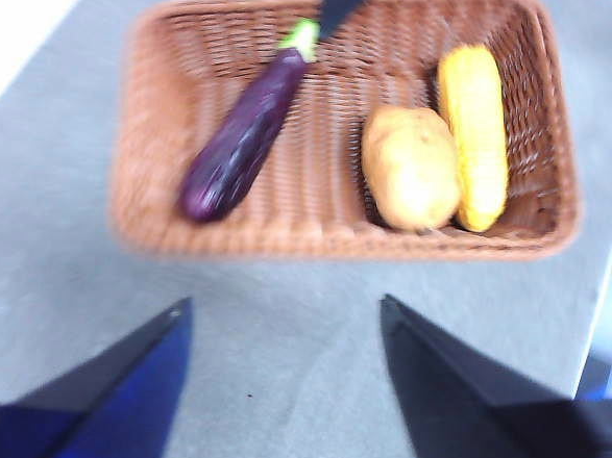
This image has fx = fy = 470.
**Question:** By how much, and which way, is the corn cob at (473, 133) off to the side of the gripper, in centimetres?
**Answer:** 13.5 to the right

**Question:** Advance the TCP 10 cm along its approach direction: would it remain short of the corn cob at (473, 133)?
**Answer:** Yes

